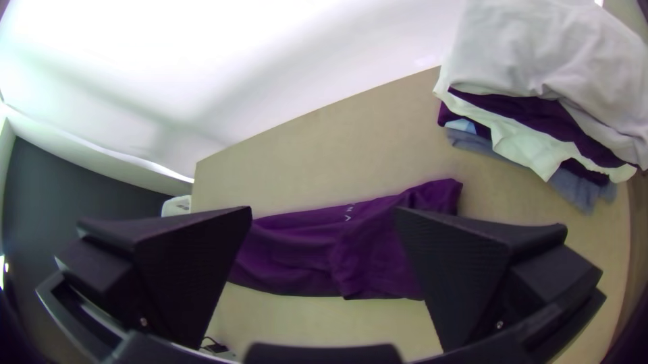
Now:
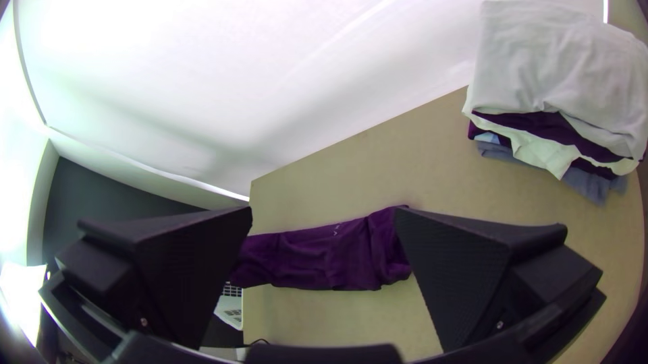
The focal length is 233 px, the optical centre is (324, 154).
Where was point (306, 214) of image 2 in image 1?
[248, 200]
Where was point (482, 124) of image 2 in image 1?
[458, 107]
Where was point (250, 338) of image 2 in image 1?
hidden
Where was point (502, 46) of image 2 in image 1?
[492, 16]
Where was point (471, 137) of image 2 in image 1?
[441, 124]
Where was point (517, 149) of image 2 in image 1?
[498, 142]
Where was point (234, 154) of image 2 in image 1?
[179, 132]
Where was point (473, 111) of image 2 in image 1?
[450, 89]
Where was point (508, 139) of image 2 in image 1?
[487, 129]
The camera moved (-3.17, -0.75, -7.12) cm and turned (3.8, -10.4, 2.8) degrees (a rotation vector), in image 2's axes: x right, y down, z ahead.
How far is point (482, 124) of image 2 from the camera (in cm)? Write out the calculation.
In image 1: (458, 107)
Lens distortion: too large to triangulate
Estimated depth ≈ 31.3 cm
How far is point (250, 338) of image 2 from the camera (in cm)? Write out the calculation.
In image 1: hidden, so can't triangulate
Estimated depth ≈ 66.2 cm
